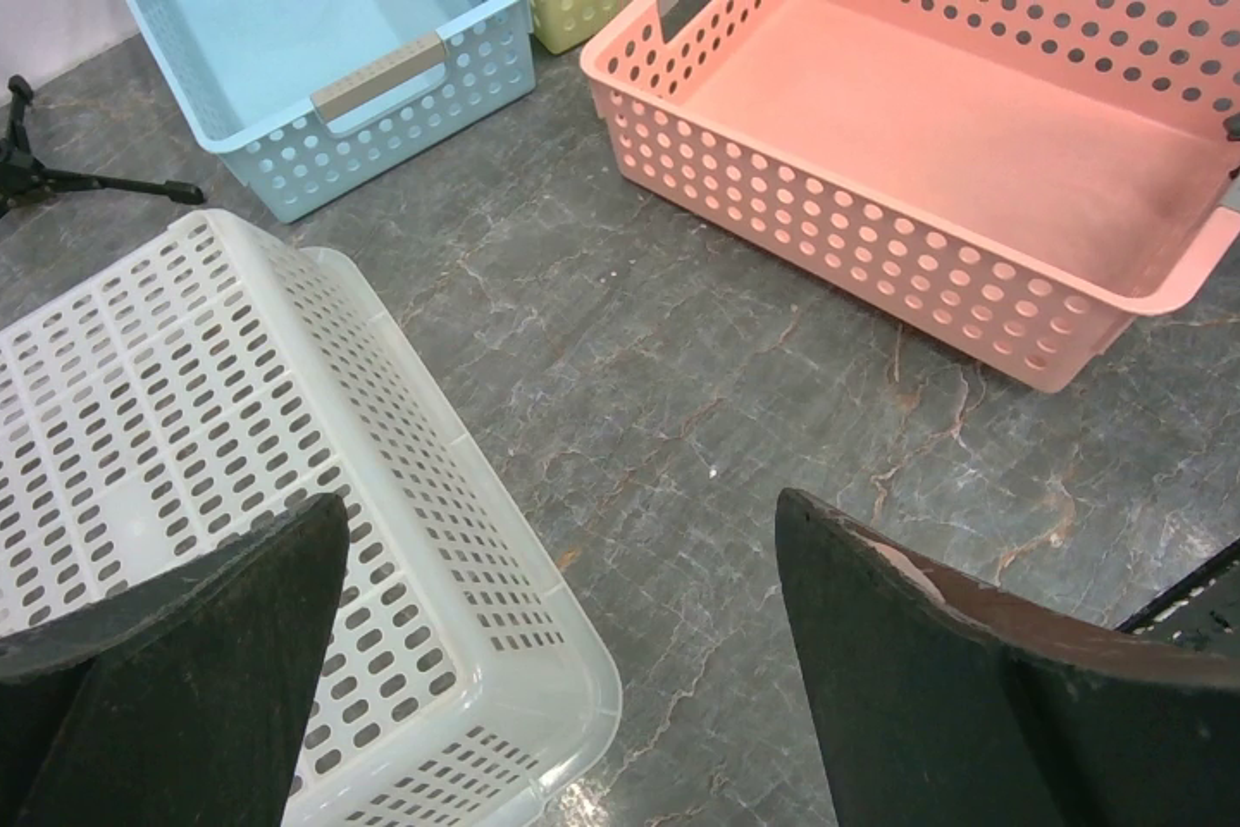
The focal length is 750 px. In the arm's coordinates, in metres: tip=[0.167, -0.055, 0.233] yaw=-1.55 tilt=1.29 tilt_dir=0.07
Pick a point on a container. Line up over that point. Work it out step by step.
Container: pixel (309, 136)
Spot straight below the gripper: (640, 640)
Error right in the picture ≈ -0.174 m
Error up in the picture ≈ 0.276 m
Picture right, in the arm's axes = (cos(yaw), sin(yaw)) = (cos(-1.55), sin(-1.55)) = (0.021, -1.000)
Picture up, in the arm's axes = (-sin(yaw), cos(yaw)) = (1.000, 0.021)
Move = error right × picture right + error up × picture up = -0.174 × (0.021, -1.000) + 0.276 × (1.000, 0.021) = (0.272, 0.180) m
Target = tip + move = (0.167, -0.055) + (0.272, 0.180) = (0.439, 0.125) m
Length of the move = √(0.272² + 0.180²) = 0.326 m
Lined up before the move (within 0.02 m)? 0.326 ≥ 0.02, so no
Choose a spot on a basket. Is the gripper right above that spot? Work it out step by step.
Basket: pixel (967, 150)
Spot straight below the gripper: (640, 640)
Error right in the picture ≈ 0.202 m
Error up in the picture ≈ 0.269 m
Picture right, in the arm's axes = (cos(yaw), sin(yaw)) = (cos(-1.55), sin(-1.55)) = (0.021, -1.000)
Picture up, in the arm's axes = (-sin(yaw), cos(yaw)) = (1.000, 0.021)
Move = error right × picture right + error up × picture up = 0.202 × (0.021, -1.000) + 0.269 × (1.000, 0.021) = (0.273, -0.196) m
Target = tip + move = (0.167, -0.055) + (0.273, -0.196) = (0.440, -0.251) m
Length of the move = √(0.273² + (-0.196)²) = 0.336 m
Lined up (within 0.02 m)? 0.336 ≥ 0.02, so no
